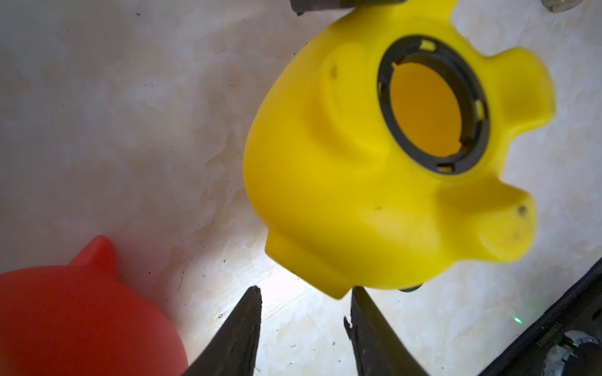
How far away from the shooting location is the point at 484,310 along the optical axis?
203 mm

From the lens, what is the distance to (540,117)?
6.8 centimetres

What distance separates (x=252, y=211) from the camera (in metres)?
0.149

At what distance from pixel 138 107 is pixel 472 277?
0.975 feet

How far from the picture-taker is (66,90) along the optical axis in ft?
0.398

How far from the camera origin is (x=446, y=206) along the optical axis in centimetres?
6.4

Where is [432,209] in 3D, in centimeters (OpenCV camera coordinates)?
(4.0, 0.8, 6.4)

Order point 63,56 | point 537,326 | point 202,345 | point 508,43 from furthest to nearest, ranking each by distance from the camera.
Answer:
point 537,326
point 508,43
point 202,345
point 63,56

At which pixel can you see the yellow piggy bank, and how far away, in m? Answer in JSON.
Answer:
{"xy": [342, 182], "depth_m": 0.064}

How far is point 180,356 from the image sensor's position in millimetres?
104

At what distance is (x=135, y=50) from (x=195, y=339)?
0.589 ft

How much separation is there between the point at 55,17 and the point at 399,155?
19.4 centimetres

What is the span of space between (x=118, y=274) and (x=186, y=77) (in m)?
0.124

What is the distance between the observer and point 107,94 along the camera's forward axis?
126 millimetres

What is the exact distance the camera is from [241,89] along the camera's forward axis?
0.469 feet

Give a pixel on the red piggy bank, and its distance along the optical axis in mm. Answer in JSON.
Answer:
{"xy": [75, 319], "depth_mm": 78}

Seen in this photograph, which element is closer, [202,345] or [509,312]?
[202,345]

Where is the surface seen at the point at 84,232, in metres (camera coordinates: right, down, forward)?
(-0.132, 0.029, 0.127)

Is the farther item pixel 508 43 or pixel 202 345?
pixel 508 43
